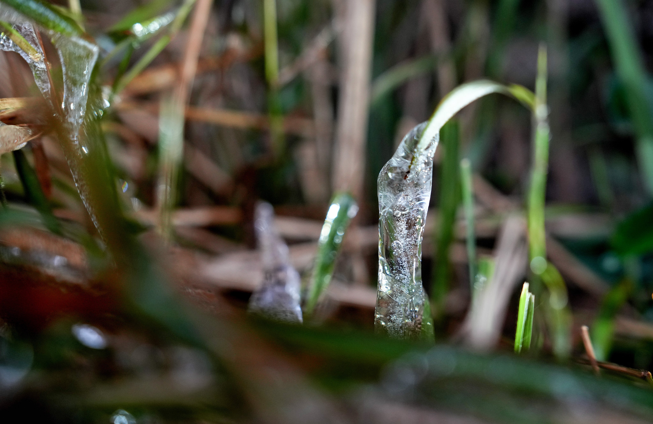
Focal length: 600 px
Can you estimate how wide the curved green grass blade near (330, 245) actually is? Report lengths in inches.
0.2 inches
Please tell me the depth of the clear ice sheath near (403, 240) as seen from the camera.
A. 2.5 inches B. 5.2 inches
B.
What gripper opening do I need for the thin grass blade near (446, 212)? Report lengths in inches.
0.2 inches
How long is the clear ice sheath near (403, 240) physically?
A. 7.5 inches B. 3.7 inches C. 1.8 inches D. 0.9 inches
C.
